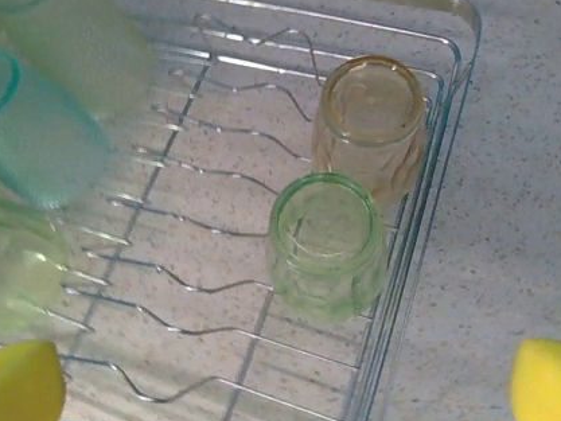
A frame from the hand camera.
Which is horizontally closer to the right edge of the image, the teal tumbler seen at (22, 120) or the tan tumbler seen at (370, 113)?
[1] the teal tumbler
[2] the tan tumbler
=> [2]
If the image were rotated 90 degrees counterclockwise, would the tan tumbler seen at (370, 113) be below or above the teal tumbler seen at (22, 120)?
[1] above
[2] below
=> [1]
